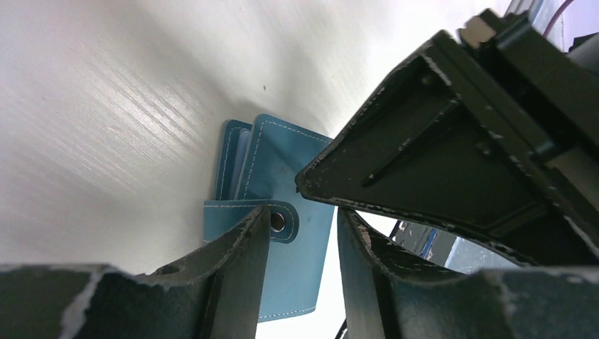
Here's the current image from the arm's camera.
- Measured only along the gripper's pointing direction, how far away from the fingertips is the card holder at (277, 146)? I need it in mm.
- Around 23 mm.
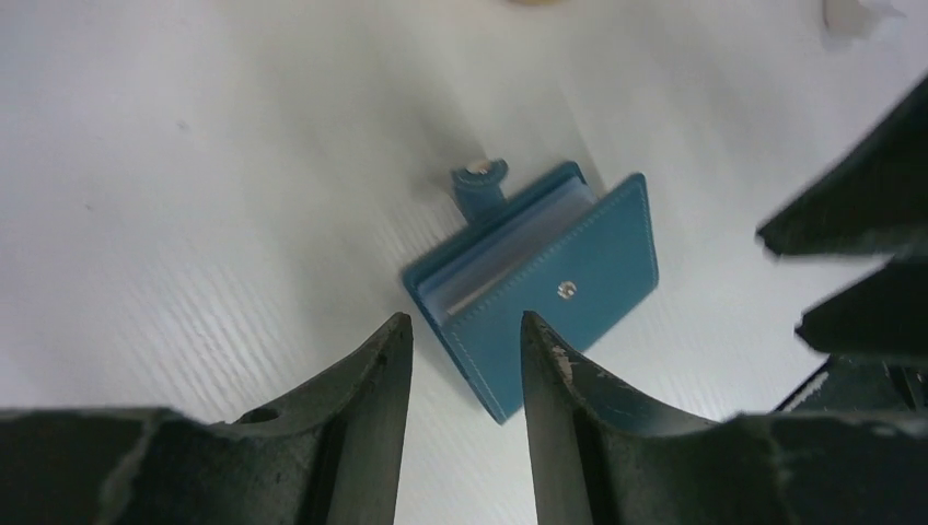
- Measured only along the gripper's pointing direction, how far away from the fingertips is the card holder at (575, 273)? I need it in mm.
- Around 38 mm.
